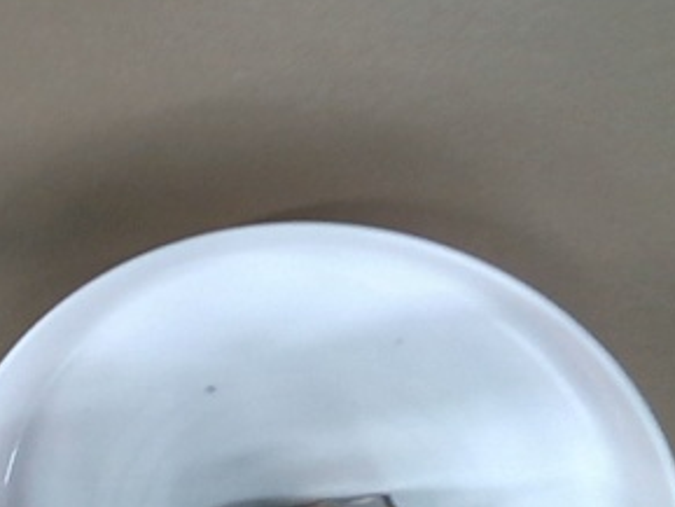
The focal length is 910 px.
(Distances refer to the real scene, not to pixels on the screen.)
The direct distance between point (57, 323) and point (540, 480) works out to 126 mm.
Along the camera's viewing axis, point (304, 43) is 215 mm out.
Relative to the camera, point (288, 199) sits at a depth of 224 mm.
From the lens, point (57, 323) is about 214 mm away.
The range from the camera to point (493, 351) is 227 mm.
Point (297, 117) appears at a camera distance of 219 mm.
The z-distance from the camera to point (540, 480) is 235 mm.
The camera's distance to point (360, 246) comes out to 215 mm.
